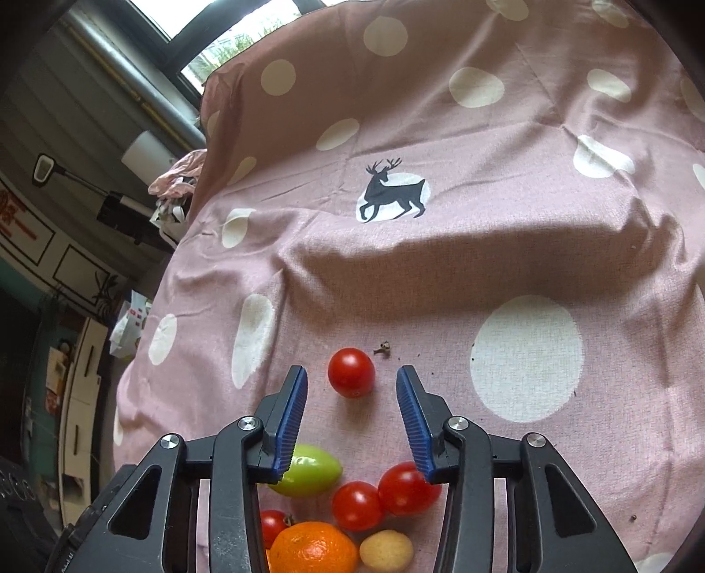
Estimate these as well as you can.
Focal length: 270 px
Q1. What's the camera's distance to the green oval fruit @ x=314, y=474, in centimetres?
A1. About 12.0 cm from the camera.

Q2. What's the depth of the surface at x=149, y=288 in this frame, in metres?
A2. Estimated at 1.445 m.

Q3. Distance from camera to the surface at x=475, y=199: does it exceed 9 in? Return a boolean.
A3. false

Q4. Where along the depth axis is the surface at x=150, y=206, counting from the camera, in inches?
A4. That's 36.9 in.

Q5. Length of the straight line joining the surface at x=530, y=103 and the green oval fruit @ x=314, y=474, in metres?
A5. It's about 0.369 m.

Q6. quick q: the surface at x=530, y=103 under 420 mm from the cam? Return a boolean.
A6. true

